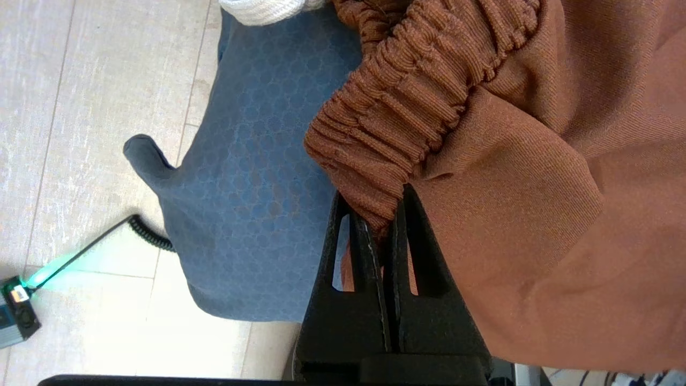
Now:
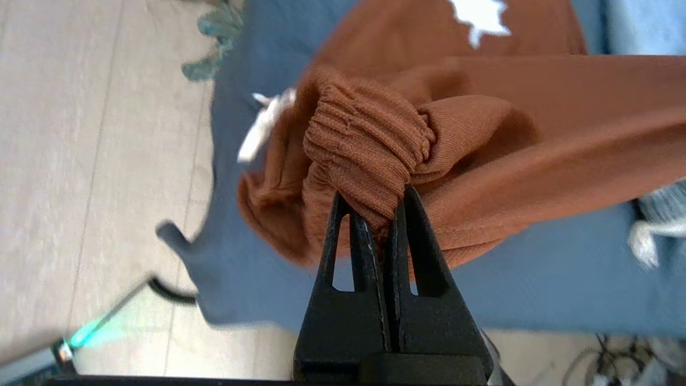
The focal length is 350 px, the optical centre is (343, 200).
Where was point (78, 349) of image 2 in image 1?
[37, 290]
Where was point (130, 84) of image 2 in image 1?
out of view
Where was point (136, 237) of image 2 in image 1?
[115, 161]
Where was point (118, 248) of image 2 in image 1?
[92, 173]
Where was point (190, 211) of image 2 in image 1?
[186, 136]
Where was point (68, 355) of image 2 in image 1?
[23, 296]
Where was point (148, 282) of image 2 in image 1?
[128, 219]
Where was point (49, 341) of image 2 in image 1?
[1, 277]
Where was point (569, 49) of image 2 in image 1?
out of view
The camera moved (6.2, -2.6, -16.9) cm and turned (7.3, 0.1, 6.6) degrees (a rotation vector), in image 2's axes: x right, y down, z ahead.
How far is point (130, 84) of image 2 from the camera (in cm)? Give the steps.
In image 1: out of view, so can't triangulate
Depth by eye ≈ 79.6 cm
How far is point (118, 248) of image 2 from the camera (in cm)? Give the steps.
In image 1: (92, 173)
Lens distortion: small
With the camera's turn undone = (92, 173) rotated by (-7.3, -0.1, -6.6) degrees = (91, 247)
Parallax in x = 91 - 118 = -27 px
Pixels from centre = 91 - 343 = -252 px
Depth = (focal length * move right - pixels from centre * move ahead) / parallax = (350 * 6.2 - (-252) * (-16.9)) / (-27) = (2170 - 4258.8) / (-27) = -2088.8 / (-27) = 77.4 cm
